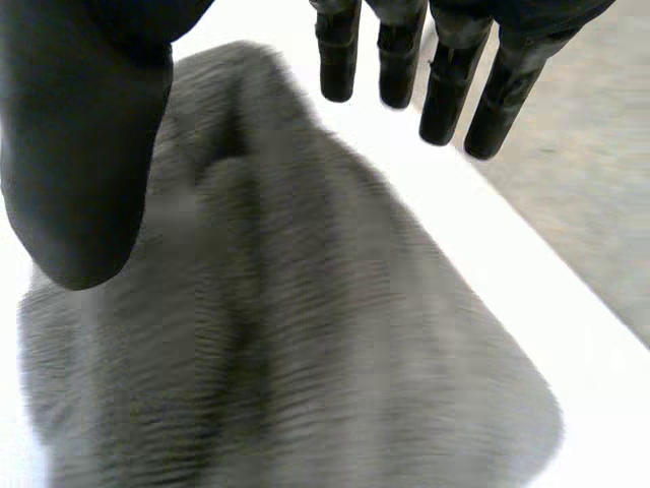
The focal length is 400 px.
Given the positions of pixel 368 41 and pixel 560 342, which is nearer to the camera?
pixel 560 342

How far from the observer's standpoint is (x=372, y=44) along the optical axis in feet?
2.480

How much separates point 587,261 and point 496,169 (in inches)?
8.13

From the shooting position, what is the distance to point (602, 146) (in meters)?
0.559

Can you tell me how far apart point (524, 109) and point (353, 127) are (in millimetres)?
320

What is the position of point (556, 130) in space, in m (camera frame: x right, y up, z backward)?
(0.360, 0.169, -0.610)

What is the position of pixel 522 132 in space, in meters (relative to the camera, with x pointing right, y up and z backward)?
(0.328, 0.176, -0.649)

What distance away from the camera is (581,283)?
563mm

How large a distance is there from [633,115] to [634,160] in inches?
2.39

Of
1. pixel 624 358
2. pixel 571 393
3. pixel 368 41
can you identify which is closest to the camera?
pixel 571 393

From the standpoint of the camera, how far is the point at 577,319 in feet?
1.519

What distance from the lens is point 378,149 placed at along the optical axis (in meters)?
0.512

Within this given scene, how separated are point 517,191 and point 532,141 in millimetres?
81

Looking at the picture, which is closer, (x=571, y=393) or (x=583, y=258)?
(x=571, y=393)

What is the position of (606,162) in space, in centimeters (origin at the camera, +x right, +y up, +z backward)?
(40.0, 11.0, -55.5)

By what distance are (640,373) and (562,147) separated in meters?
0.329

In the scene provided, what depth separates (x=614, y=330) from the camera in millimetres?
496

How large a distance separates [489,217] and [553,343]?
211 millimetres

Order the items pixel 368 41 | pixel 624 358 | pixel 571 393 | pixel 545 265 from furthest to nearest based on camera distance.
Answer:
pixel 368 41 → pixel 545 265 → pixel 624 358 → pixel 571 393

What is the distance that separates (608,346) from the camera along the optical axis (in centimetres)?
45.3

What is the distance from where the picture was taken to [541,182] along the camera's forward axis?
0.622 meters

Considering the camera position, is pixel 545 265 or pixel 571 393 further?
pixel 545 265

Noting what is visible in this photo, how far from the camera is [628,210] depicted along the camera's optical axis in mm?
534
